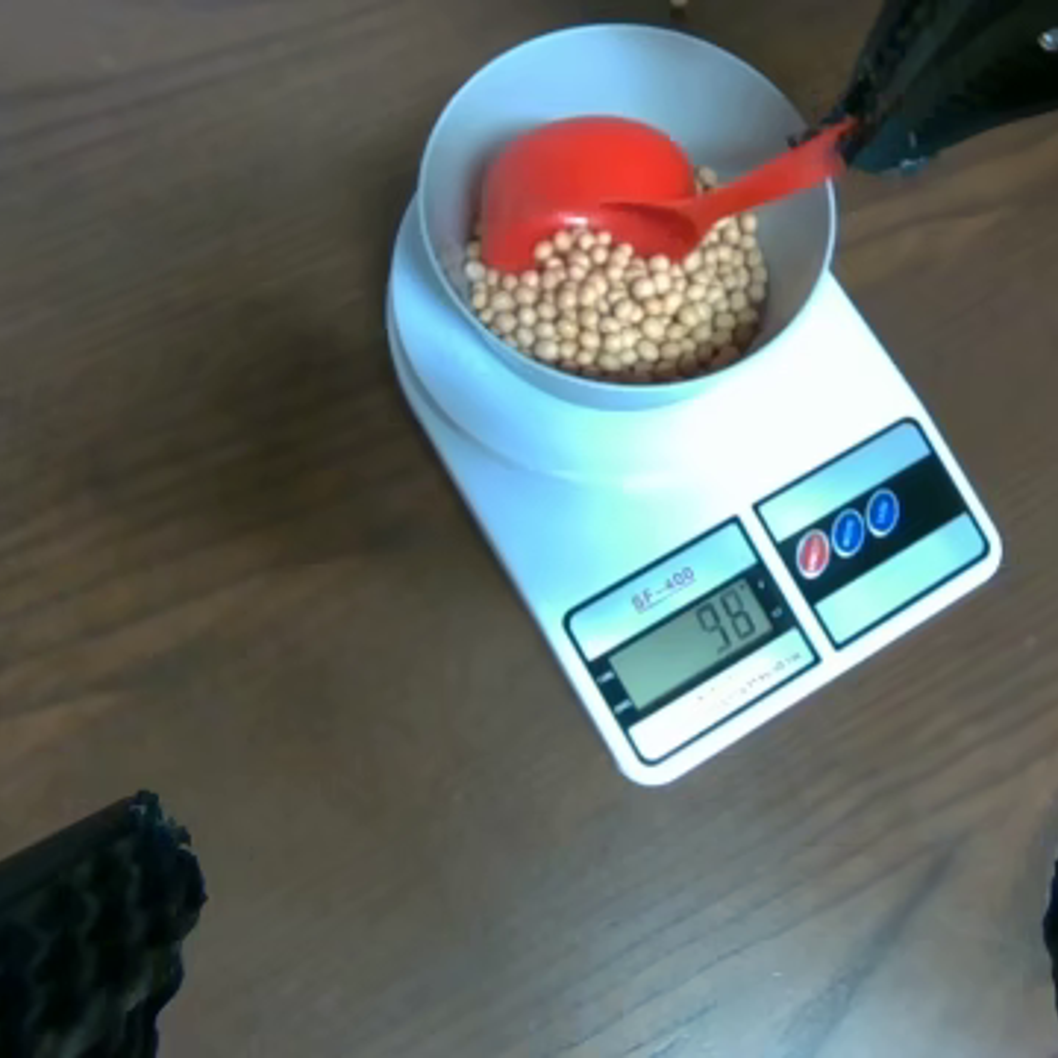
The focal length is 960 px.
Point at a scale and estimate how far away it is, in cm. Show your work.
Pixel: (736, 530)
Edges: (483, 529), (853, 307)
Span in pixels = sqrt((853 - 483)**2 + (529 - 307)**2) = 431 px
Physical span ~ 15.0 cm
Depth = focal length * physical span / span in pixels = 960 * 15.0 / 431 = 33.4 cm
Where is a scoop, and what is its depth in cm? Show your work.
Pixel: (595, 171)
Edges: (484, 200), (841, 168)
Span in pixels = sqrt((841 - 484)**2 + (200 - 168)**2) = 358 px
Physical span ~ 9.8 cm
Depth = focal length * physical span / span in pixels = 960 * 9.8 / 358 = 26.3 cm
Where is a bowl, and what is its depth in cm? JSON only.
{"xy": [633, 72], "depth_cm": 29.6}
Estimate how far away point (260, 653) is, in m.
0.308
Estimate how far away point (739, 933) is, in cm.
29.9
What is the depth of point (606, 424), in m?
0.298
